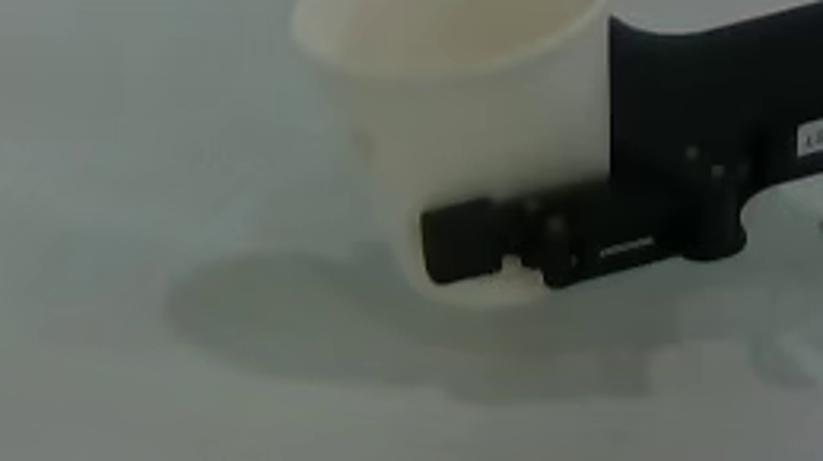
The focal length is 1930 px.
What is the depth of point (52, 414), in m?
0.47
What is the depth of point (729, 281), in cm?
56.4
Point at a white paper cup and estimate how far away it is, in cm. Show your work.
Location: (455, 36)
Opposite edges: (347, 127), (607, 100)
Apparent size = √((607 − 347)² + (127 − 100)²) = 261 px
Actual size ≈ 6.2 cm
Distance from the camera = focal length × actual size / apparent size = 1930 × 6.2 / 261 = 45.8 cm
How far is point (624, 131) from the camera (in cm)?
46.7
